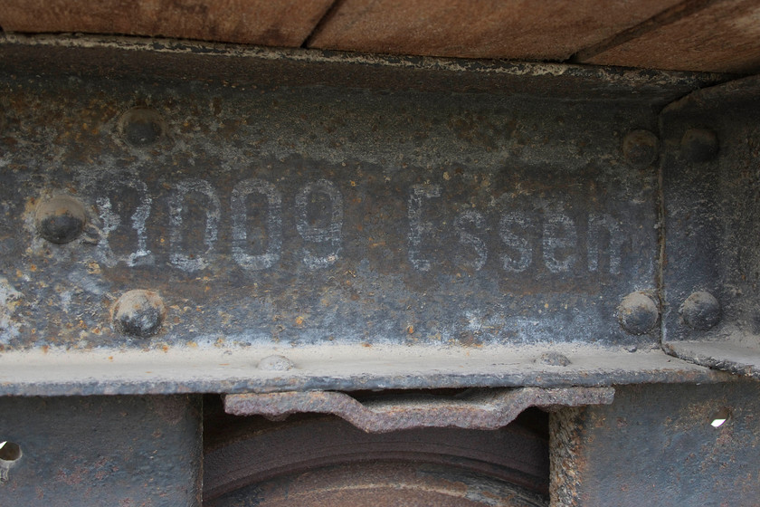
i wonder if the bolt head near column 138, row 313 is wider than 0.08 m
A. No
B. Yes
A

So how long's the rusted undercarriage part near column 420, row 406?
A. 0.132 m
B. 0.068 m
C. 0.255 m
C

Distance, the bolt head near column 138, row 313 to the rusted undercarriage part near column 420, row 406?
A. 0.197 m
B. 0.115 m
A

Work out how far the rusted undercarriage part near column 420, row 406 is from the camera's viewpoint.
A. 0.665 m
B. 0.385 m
A

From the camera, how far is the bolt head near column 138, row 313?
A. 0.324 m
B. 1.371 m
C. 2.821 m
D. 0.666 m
D

